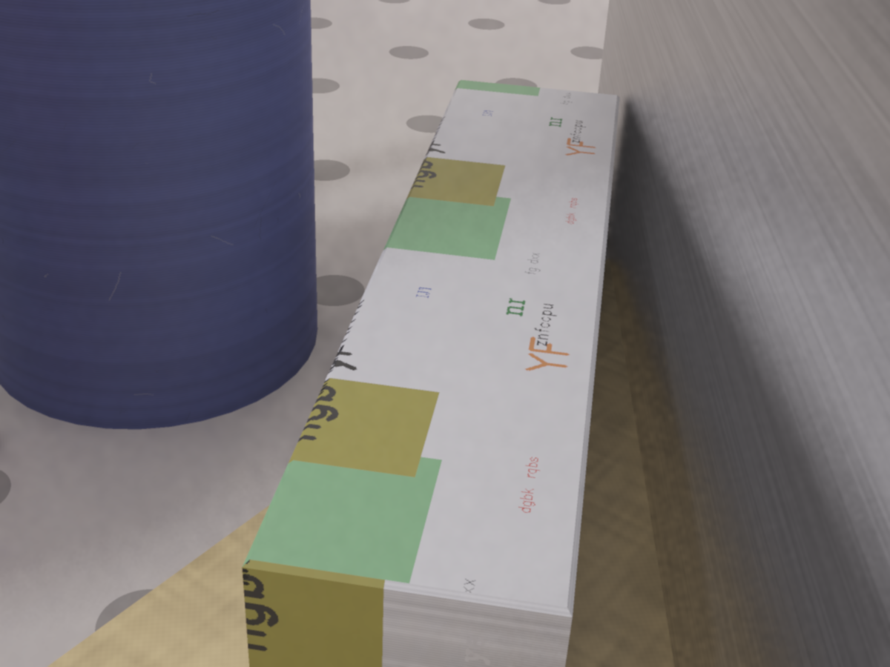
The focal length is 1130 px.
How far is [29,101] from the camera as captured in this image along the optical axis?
19.7 centimetres

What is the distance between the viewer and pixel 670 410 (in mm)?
204

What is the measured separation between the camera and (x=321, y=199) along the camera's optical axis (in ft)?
1.079

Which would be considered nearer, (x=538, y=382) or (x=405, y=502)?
(x=405, y=502)

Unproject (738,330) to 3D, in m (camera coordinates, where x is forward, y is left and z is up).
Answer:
(0.157, -0.041, 0.000)

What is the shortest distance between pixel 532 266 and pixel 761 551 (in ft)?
0.296

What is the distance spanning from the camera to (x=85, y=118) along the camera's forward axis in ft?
0.648

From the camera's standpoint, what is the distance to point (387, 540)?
15.1 centimetres

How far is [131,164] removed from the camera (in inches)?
8.01

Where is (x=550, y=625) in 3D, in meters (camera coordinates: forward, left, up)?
(0.144, -0.013, -0.037)

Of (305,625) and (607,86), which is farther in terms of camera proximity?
(607,86)

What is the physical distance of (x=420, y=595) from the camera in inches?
5.69

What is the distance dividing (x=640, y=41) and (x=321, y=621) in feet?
0.572

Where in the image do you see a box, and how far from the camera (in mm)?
[454,410], 177 mm

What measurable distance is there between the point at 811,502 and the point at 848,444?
13 mm

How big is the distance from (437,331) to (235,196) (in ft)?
0.168

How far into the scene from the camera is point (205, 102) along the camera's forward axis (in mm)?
203

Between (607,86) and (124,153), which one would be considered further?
(607,86)
